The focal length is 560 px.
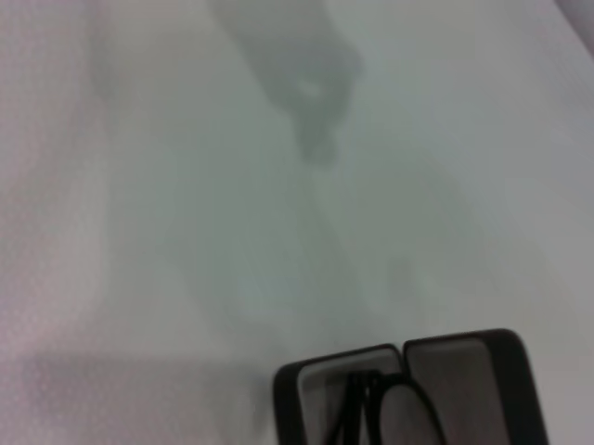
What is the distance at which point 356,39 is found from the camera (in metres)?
0.332

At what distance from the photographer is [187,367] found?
0.205 m

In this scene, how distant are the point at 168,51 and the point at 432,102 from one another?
19.8 centimetres

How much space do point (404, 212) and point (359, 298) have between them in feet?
0.218

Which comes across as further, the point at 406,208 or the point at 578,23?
the point at 578,23

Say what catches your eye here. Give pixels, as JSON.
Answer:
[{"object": "glasses", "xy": [380, 412]}, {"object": "open case", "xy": [492, 372]}]

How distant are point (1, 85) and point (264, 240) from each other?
11.2 cm

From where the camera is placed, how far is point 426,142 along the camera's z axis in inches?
13.82

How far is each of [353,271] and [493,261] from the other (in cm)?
14.2

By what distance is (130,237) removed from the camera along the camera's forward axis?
20.1 cm

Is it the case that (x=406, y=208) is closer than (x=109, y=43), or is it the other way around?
(x=109, y=43)

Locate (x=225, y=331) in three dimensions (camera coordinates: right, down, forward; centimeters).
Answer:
(-3.0, 4.2, 21.9)

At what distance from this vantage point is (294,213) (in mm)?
256

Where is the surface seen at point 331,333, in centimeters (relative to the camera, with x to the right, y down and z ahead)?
(1.3, 5.0, 25.5)

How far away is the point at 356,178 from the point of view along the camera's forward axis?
0.962 ft

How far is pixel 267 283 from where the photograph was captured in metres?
0.237

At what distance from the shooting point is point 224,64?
0.823 feet

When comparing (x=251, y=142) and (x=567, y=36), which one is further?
(x=567, y=36)
